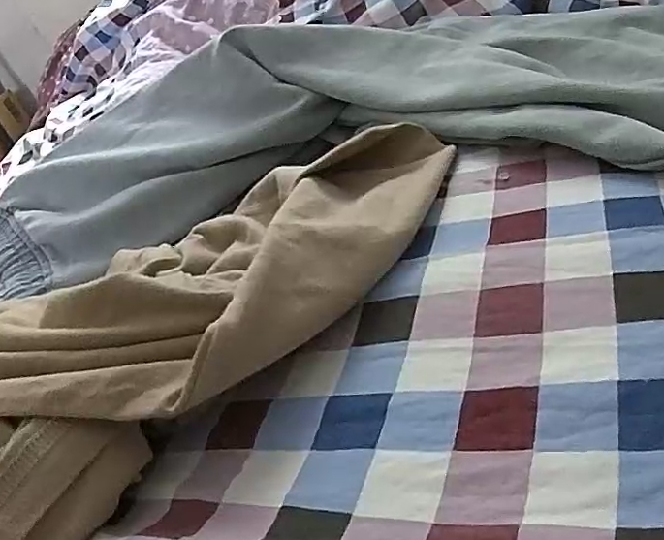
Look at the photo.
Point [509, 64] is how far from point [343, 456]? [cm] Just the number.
26.1
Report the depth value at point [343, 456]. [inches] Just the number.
7.2
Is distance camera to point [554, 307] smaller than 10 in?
Yes.
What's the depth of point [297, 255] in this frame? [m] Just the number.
0.235
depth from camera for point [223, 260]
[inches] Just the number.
11.8
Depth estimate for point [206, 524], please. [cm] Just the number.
17.6
